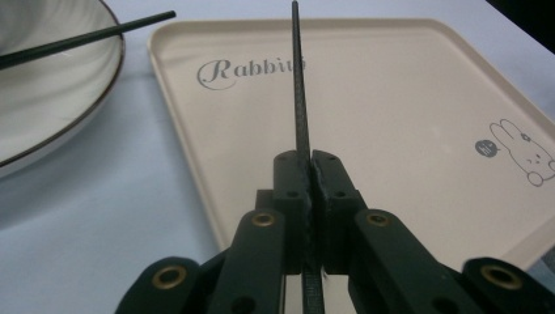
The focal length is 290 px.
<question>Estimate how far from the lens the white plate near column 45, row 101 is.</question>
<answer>It's roughly 0.161 m from the lens.</answer>
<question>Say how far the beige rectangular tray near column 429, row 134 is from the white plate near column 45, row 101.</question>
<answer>roughly 0.285 m</answer>
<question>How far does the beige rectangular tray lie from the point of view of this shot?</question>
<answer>It's 0.253 m away.</answer>
